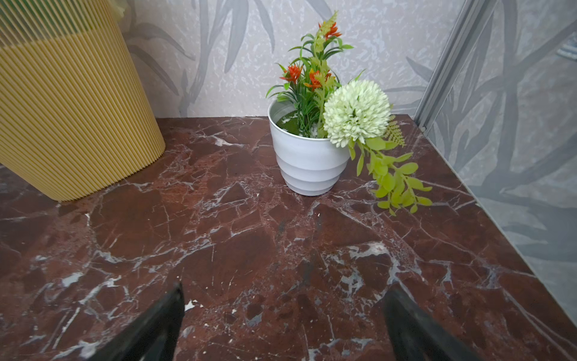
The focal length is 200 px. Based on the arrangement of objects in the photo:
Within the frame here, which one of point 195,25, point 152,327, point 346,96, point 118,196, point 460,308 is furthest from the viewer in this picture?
point 195,25

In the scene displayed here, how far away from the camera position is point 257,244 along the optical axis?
274mm

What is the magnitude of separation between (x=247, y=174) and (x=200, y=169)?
9.0 cm

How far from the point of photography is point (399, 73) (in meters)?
0.452

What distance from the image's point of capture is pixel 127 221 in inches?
12.00

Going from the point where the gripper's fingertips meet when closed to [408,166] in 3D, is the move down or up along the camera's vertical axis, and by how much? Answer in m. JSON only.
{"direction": "up", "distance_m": 0.064}

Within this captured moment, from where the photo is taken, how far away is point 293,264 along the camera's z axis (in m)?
0.254

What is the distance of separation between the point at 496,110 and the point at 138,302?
23.21 inches

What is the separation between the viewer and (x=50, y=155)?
290 mm

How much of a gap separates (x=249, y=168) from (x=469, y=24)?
468mm

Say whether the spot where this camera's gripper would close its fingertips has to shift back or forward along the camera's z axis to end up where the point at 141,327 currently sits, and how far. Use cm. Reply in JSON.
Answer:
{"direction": "back", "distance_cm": 2.5}

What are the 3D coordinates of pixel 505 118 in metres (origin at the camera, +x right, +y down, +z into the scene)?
(0.364, -0.096, 0.329)

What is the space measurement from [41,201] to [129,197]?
147 millimetres

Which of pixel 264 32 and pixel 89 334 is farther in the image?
pixel 264 32

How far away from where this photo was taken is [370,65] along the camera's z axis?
44.3 centimetres

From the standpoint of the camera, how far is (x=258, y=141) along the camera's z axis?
42.9 centimetres

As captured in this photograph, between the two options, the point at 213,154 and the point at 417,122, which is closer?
the point at 213,154

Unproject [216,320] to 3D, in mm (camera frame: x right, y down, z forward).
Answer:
(-69, 138, 217)

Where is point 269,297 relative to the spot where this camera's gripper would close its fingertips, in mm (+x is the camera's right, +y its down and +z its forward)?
(-12, 72, 136)

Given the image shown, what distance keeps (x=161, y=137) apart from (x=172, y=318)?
1.329 feet

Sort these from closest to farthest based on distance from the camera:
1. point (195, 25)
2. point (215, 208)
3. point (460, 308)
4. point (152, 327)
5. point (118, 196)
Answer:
point (152, 327)
point (460, 308)
point (215, 208)
point (118, 196)
point (195, 25)

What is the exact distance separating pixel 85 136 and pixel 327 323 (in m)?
0.406

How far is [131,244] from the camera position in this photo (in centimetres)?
27.9

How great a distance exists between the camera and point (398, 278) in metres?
0.240

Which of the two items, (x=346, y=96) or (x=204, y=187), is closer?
(x=346, y=96)

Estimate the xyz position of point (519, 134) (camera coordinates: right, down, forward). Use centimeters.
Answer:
(36.4, -6.8, 30.9)

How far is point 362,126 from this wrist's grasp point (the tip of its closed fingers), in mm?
160
